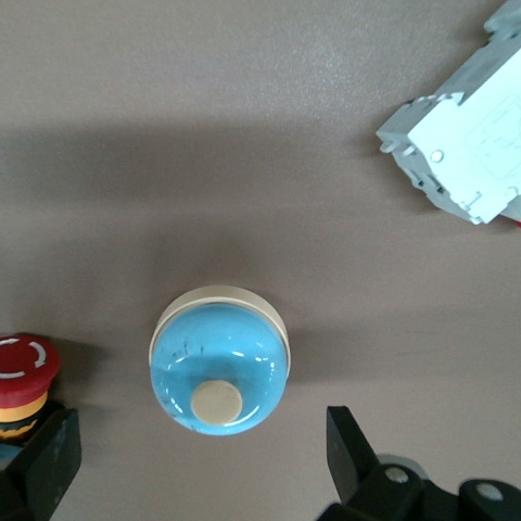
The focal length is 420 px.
**Question:** Does the photo show a blue bell? (yes/no)
**Answer:** Yes

